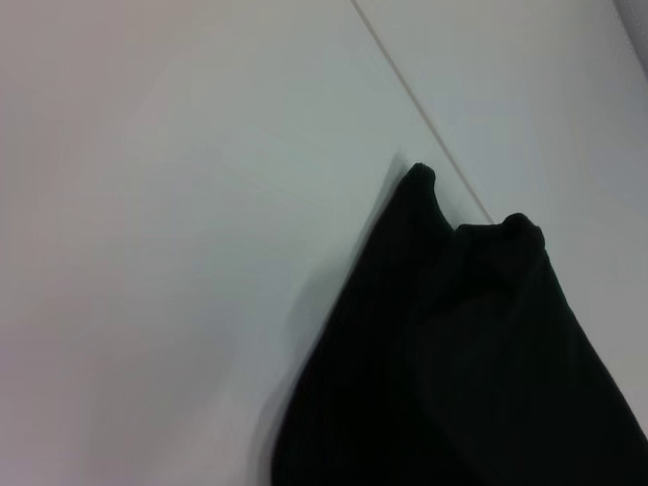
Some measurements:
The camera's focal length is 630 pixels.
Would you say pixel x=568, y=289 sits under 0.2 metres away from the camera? Nope.
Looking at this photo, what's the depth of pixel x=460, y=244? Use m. 0.280
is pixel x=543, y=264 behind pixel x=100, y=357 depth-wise Yep.
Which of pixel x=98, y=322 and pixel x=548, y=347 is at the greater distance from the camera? pixel x=548, y=347
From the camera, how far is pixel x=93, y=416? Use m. 0.152
